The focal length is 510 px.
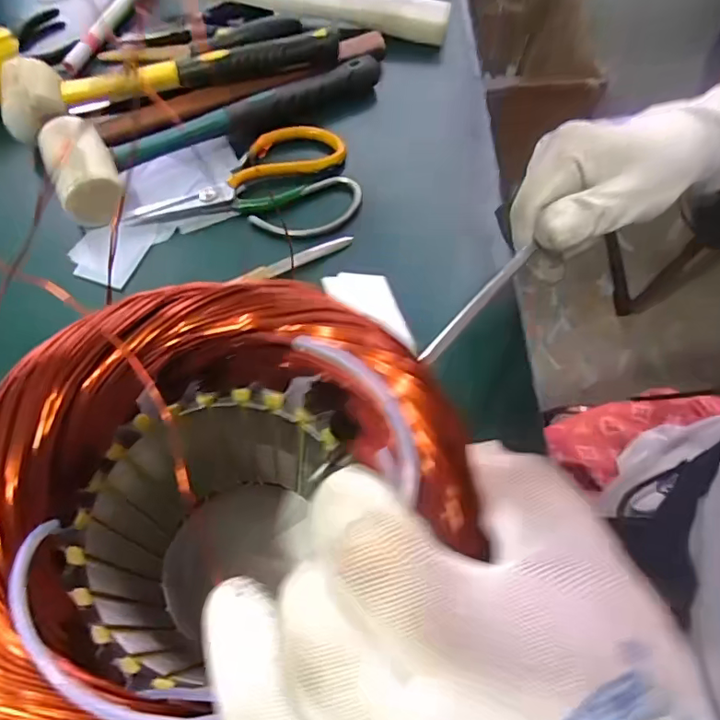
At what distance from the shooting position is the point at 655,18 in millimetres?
1437

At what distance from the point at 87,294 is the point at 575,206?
328mm

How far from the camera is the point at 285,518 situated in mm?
292

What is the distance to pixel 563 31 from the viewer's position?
1.354 m

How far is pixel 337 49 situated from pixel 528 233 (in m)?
0.303

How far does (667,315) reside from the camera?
137.0cm

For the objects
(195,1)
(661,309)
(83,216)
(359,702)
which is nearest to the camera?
(359,702)

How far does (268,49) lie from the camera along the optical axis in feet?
1.454

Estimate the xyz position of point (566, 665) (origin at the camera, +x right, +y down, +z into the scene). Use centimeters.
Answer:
(3.7, 5.6, 9.5)

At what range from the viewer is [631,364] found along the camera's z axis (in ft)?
3.916

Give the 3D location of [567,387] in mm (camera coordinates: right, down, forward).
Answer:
(451, 65, 1193)

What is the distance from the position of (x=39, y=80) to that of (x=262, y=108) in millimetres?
184

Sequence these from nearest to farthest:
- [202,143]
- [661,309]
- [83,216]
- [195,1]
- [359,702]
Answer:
[359,702], [83,216], [202,143], [195,1], [661,309]

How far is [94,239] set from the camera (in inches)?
15.31

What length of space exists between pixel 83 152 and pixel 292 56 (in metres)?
0.200

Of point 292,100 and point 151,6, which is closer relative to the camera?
point 292,100

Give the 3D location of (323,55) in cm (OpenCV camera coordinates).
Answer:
(-3.5, -26.4, 46.4)

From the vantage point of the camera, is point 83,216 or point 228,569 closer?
point 228,569

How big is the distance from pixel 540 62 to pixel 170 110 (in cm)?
124.9

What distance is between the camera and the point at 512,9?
119.6cm

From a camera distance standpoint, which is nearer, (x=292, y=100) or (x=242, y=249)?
(x=242, y=249)

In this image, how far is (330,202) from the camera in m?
0.412
